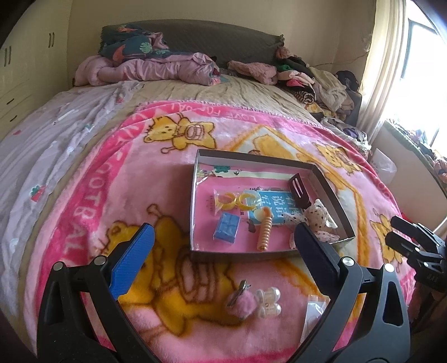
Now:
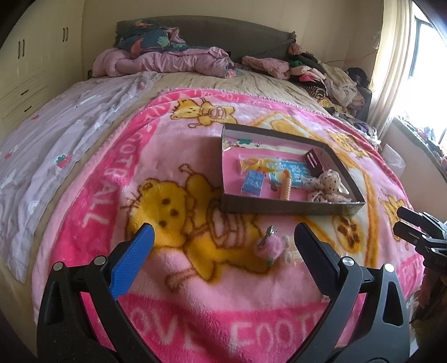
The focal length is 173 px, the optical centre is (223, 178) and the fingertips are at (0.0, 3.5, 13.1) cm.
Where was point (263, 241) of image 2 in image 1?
[234, 299]
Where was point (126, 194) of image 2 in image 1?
[94, 242]
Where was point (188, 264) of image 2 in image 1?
[158, 321]
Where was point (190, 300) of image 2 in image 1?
[162, 353]
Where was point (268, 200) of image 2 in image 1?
[241, 254]
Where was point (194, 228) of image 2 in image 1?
[162, 284]
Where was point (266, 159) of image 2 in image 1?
[245, 193]
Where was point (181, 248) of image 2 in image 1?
[150, 304]
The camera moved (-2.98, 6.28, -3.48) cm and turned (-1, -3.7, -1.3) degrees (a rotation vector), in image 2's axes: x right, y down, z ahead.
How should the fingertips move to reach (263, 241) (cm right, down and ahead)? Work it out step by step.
Same point in image 1: (234, 299)
Lens distortion: too large to triangulate
Depth by eye ≈ 20.4 cm
Right of the camera ≈ 5.1 cm
Down from the camera ≈ 8.0 cm
From the fingertips = (right, down, depth) - fingertips = (5.1, 8.0, 20.4) - (0.0, 3.5, 13.1) = (5.1, 4.5, 7.3) cm
Would the fingertips close on that exact spot? no
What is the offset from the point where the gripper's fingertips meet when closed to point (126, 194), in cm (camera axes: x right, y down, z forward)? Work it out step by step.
Same point in image 1: (94, 242)
Lens distortion: too large to triangulate
Depth by eye ≈ 23.8 cm
Right of the camera ≈ -15.1 cm
Down from the camera ≈ 2.5 cm
From the fingertips = (right, down, depth) - fingertips = (-15.1, 2.5, 23.8) - (0.0, 3.5, 13.1) = (-15.1, -1.0, 10.7) cm
Would the fingertips close on that exact spot? no
